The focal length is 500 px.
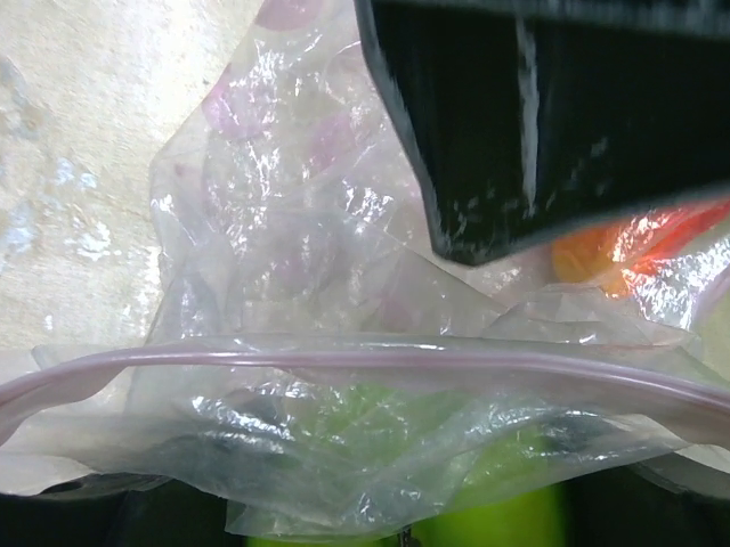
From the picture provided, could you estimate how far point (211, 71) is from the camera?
184 mm

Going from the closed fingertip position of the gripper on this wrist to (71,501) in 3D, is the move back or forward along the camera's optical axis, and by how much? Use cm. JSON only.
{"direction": "back", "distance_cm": 8.4}

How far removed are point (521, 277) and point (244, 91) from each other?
0.12 metres

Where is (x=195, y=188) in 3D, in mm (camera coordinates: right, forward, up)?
(-59, 183, 30)

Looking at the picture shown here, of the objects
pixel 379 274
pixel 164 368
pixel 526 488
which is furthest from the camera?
pixel 379 274

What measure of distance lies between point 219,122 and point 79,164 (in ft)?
0.16

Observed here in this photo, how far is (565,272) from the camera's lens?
0.18 m

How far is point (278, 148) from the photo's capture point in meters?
0.18

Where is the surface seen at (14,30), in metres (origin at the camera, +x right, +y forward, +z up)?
(-0.117, 0.180, 0.082)

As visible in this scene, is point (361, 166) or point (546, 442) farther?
point (361, 166)

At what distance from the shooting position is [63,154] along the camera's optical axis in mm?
180

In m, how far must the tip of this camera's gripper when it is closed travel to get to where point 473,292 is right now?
0.06

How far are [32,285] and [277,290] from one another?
0.267 ft

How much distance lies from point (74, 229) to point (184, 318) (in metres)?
0.05

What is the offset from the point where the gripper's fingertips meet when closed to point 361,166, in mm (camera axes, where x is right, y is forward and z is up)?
(-15, 40, 77)

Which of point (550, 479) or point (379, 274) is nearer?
point (550, 479)

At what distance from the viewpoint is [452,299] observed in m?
0.19

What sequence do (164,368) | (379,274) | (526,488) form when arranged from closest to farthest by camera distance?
1. (526,488)
2. (164,368)
3. (379,274)

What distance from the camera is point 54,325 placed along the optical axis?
7.08 inches

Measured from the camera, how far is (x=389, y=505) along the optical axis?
95 millimetres

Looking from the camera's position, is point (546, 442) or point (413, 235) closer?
point (546, 442)

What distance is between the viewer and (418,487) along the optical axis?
95mm

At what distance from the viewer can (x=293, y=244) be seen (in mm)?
182

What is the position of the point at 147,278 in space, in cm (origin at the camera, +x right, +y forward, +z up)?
(-7.5, 18.2, -0.2)

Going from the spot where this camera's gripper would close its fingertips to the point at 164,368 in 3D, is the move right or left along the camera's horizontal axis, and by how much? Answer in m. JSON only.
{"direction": "left", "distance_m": 0.077}

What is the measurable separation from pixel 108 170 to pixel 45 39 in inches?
1.90

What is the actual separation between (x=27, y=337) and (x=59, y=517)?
5.87 inches
